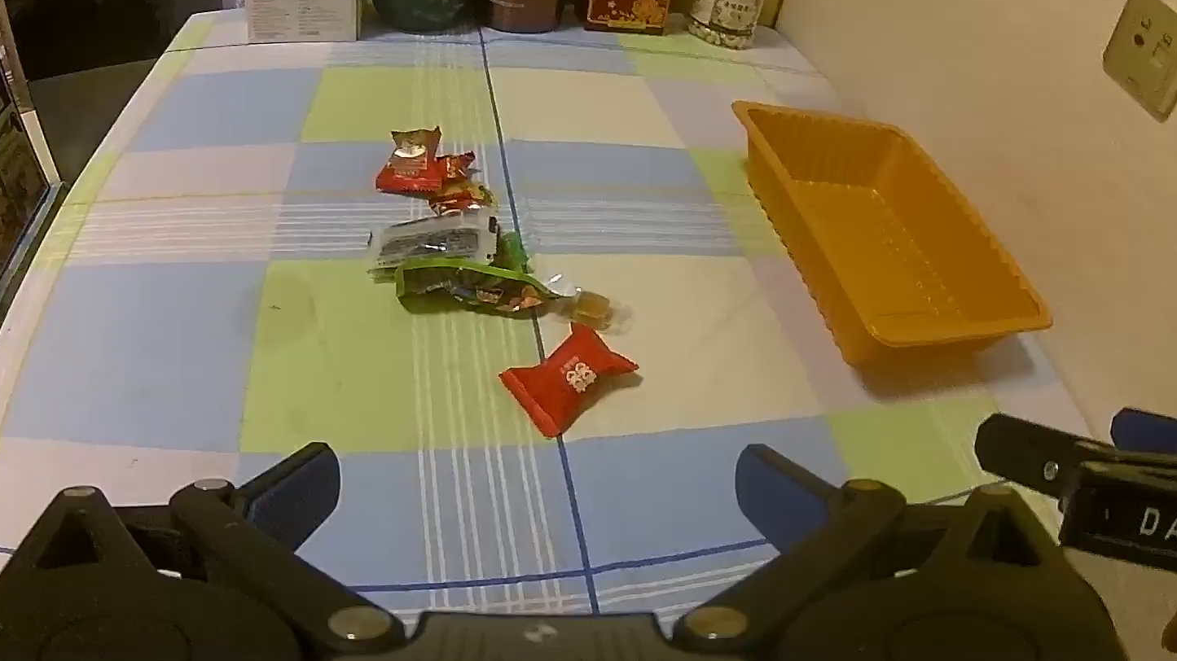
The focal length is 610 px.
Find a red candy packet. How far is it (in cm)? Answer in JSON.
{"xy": [552, 390], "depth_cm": 33.1}
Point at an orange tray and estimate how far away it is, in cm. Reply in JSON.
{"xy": [901, 265], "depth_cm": 46.9}
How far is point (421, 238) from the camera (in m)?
0.38
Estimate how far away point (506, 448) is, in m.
0.32
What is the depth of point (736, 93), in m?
0.64
